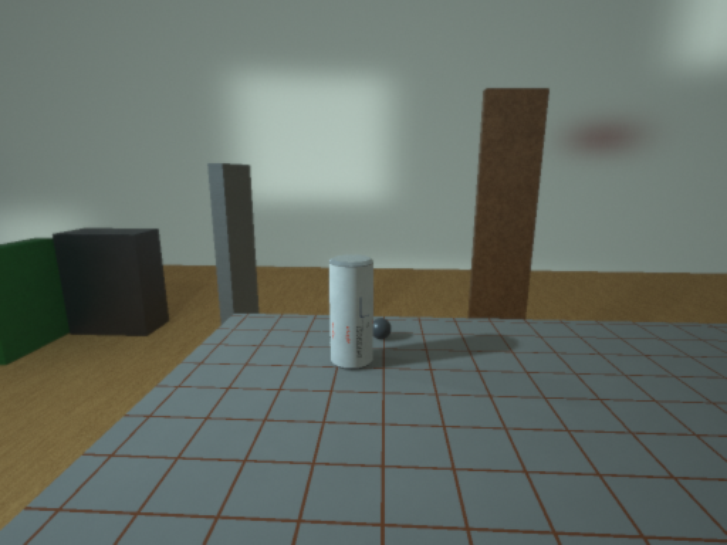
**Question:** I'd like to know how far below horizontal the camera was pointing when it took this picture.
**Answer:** 14°

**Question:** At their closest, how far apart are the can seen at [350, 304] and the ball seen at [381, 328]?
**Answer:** 4.3cm

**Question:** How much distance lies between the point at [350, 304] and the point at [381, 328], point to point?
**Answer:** 11.5cm

